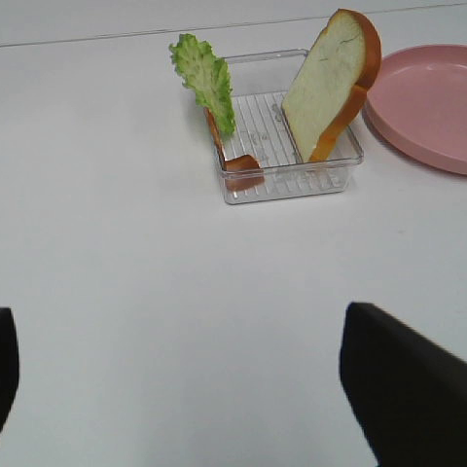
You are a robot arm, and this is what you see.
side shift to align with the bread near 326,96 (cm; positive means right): 15.0
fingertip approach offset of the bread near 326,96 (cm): 37.6
